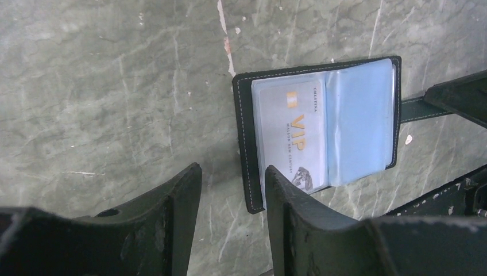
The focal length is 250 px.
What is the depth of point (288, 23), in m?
0.17
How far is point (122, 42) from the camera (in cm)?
14.0
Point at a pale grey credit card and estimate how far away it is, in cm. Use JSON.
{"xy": [289, 117], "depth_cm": 18.0}
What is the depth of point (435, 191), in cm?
28.6
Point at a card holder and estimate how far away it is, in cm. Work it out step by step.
Pixel: (355, 134)
Edge pixels: (315, 65), (329, 186)
Apparent size = sqrt((329 - 315)^2 + (186 - 65)^2) = 122 px
Real size ≈ 10.0 cm
Distance = focal length * real size / apparent size = 250 * 10.0 / 122 = 20.5 cm
